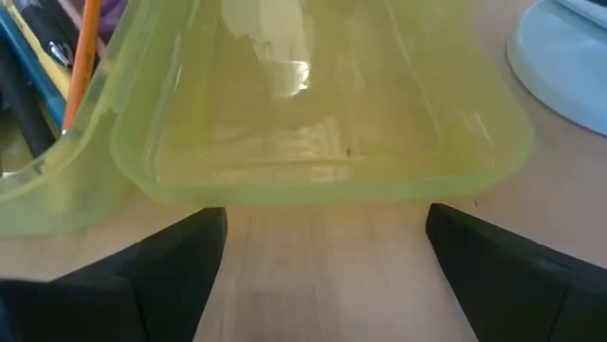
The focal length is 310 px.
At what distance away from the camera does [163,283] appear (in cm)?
6.8

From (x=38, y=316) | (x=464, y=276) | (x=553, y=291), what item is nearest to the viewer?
(x=38, y=316)

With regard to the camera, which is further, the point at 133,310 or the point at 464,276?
the point at 464,276

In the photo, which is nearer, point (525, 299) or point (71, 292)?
point (71, 292)

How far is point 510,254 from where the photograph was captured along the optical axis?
7.2cm

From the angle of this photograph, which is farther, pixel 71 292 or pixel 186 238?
pixel 186 238

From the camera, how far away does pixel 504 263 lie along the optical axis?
0.243 ft

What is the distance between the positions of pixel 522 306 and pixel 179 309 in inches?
3.19

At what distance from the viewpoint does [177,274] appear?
7.3 cm

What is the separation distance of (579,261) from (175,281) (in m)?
0.09

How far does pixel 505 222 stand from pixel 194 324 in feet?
0.40

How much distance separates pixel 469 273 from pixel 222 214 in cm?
7.7

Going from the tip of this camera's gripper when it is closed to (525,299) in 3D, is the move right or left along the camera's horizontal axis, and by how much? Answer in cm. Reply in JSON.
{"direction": "right", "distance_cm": 4.0}

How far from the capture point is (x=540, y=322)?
0.07m

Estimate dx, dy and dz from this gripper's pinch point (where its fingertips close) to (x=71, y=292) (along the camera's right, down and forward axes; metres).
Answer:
(-0.045, 0.000, -0.065)

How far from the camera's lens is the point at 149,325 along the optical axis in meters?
0.06

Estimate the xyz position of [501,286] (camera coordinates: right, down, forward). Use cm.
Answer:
(5.0, 2.9, 7.5)

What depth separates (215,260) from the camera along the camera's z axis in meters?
0.10

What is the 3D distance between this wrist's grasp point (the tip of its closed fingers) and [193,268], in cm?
4.9

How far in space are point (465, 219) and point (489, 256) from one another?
0.048 feet

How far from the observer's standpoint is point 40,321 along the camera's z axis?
0.04 metres

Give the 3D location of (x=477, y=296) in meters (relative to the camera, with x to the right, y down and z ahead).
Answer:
(0.049, 0.035, 0.084)

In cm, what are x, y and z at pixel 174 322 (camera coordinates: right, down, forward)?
(-3.1, 3.7, 7.3)

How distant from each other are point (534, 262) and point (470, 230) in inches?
0.79

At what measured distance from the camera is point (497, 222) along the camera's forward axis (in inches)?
4.87

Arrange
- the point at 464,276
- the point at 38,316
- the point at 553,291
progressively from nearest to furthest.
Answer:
1. the point at 38,316
2. the point at 553,291
3. the point at 464,276
